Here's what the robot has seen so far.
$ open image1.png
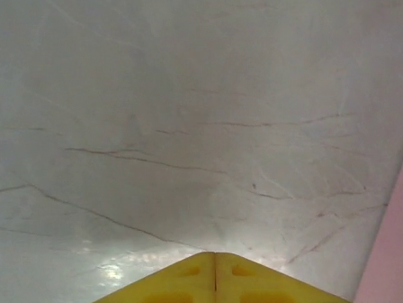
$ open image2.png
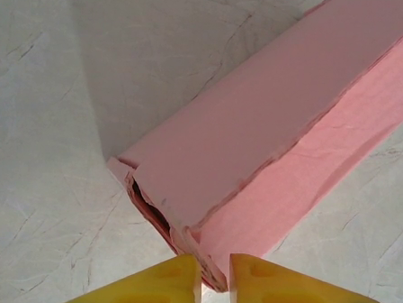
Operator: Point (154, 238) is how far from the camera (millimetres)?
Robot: 197 mm
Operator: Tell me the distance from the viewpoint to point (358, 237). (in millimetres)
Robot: 238 mm
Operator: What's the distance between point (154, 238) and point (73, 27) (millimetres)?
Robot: 120 mm
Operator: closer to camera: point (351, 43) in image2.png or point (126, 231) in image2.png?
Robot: point (351, 43) in image2.png
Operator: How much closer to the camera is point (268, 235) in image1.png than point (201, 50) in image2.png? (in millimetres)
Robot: 87 mm
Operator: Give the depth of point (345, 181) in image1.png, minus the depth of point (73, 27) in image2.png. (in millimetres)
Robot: -69 mm
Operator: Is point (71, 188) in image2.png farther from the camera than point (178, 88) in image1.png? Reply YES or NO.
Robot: YES
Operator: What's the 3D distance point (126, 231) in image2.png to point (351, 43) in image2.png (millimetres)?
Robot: 144 mm
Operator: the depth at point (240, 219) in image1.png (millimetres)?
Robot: 114 mm
